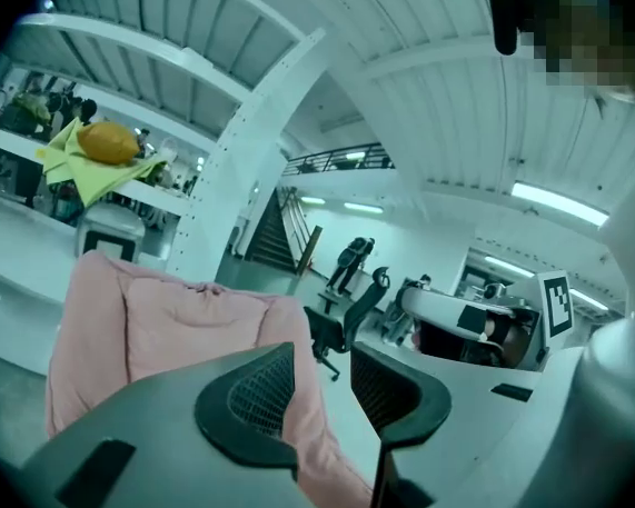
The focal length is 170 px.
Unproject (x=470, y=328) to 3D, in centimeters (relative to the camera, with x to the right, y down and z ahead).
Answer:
(12.8, 6.1, 10.3)

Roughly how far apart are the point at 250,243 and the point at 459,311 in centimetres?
320.6

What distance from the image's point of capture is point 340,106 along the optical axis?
9.319 feet

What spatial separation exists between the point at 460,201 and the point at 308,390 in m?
3.404

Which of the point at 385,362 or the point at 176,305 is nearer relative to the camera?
the point at 385,362

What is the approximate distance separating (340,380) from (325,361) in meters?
0.250

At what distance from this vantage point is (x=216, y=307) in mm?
380

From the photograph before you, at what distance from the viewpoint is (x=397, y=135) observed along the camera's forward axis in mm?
1753

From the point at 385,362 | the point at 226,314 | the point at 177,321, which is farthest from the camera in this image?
the point at 226,314

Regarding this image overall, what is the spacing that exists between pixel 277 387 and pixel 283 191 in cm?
547.9

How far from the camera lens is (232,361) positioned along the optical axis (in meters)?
0.064

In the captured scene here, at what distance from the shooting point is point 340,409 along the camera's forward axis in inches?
41.02

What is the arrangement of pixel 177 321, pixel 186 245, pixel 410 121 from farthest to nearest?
pixel 410 121 → pixel 186 245 → pixel 177 321

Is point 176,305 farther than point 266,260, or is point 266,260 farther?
point 266,260

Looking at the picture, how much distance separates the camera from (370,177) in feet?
10.724

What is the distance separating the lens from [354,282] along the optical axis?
387.7 centimetres

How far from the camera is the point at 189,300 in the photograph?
338 millimetres

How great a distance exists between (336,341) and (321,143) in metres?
5.015

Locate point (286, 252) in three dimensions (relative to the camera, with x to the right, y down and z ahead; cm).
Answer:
(-71.9, -2.8, 384.4)

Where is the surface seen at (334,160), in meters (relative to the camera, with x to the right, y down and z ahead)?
(0.447, -2.546, 4.249)

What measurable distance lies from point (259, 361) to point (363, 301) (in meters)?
1.480

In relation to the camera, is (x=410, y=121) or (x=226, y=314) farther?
(x=410, y=121)

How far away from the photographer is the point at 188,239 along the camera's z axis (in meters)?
0.476
